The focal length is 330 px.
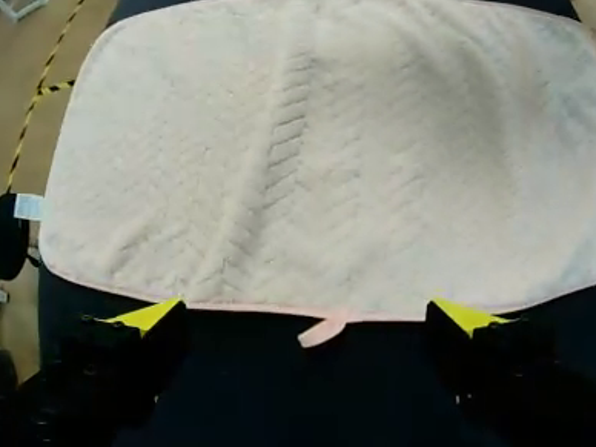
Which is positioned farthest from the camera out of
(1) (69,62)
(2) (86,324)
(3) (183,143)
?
(1) (69,62)

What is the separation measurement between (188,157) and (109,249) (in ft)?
0.384

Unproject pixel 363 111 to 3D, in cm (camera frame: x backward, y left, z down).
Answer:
(-26.4, -5.7, -9.6)

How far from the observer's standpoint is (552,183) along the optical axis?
0.232m

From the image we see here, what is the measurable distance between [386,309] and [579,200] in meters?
0.217

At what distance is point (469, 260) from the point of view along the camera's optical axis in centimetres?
23.6

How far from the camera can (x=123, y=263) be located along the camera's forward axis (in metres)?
0.267

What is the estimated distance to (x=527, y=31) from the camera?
25.6cm

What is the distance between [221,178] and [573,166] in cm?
33.6

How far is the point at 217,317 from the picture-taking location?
10.01 inches

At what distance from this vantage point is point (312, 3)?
0.942 ft

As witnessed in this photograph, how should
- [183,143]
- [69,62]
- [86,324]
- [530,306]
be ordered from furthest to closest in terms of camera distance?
[69,62], [183,143], [530,306], [86,324]

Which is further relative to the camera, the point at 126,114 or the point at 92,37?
the point at 92,37

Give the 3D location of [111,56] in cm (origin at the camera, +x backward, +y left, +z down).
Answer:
(-31.8, 23.7, -20.1)

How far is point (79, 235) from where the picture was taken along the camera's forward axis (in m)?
0.279

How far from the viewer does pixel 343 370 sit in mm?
233

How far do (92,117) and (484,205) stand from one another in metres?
0.408

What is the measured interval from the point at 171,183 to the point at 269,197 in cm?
9.3

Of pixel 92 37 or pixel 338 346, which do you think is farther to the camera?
pixel 92 37

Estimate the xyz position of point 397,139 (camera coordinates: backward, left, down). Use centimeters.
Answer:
(-25.8, -8.3, -7.0)

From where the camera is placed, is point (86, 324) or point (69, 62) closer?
point (86, 324)

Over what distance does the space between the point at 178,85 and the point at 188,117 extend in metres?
0.043

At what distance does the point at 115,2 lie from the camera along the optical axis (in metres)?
1.285
